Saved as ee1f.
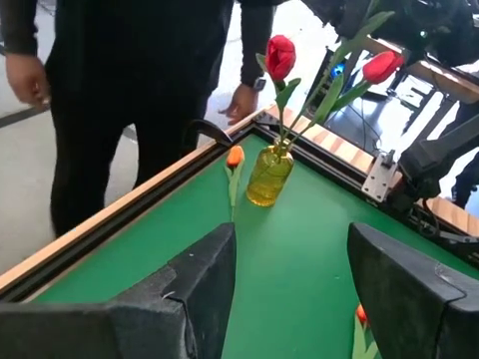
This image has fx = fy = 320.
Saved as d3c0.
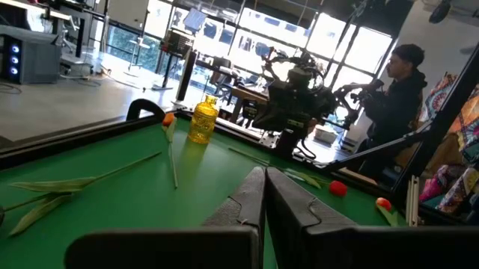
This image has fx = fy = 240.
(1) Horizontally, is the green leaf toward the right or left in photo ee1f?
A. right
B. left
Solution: A. right
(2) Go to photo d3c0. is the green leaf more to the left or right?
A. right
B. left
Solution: B. left
